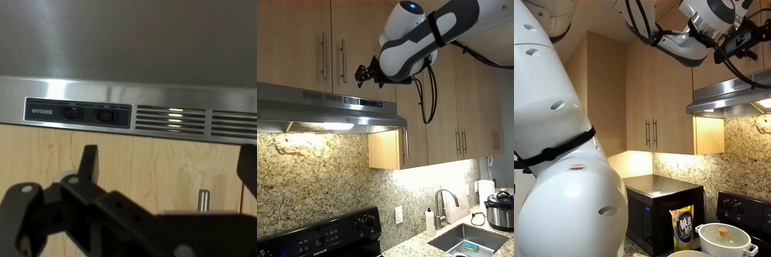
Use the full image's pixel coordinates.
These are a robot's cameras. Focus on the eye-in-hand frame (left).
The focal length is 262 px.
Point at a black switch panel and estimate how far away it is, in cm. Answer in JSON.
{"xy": [90, 114], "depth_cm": 33.4}
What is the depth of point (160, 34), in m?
0.24
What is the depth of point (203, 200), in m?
0.30
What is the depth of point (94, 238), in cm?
9.7
